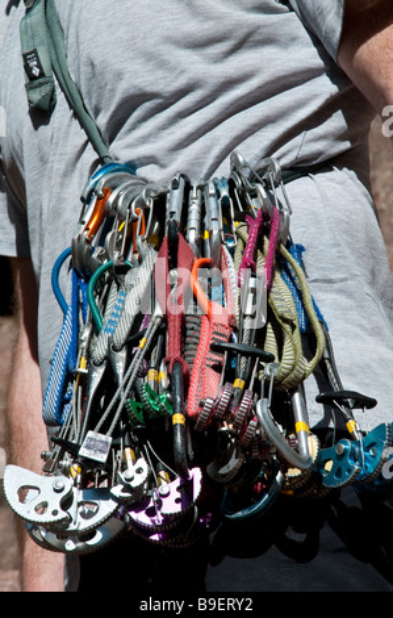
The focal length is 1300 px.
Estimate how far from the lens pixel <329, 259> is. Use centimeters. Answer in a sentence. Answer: Along the camera's viewing axis, pixel <329, 259> is 139.3cm out.
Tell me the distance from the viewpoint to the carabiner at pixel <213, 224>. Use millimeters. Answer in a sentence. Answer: The estimated depth of the carabiner at pixel <213, 224> from the camera is 1368mm.
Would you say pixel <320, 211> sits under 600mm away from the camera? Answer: No.
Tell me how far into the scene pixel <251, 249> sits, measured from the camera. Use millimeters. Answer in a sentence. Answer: The estimated depth of pixel <251, 249> from the camera is 1346mm.
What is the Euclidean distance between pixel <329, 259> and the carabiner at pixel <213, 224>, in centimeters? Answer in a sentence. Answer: The real-world distance between pixel <329, 259> and the carabiner at pixel <213, 224> is approximately 13.2cm.
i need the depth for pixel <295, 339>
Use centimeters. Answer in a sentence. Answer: In this image, the depth of pixel <295, 339> is roughly 131.6cm.
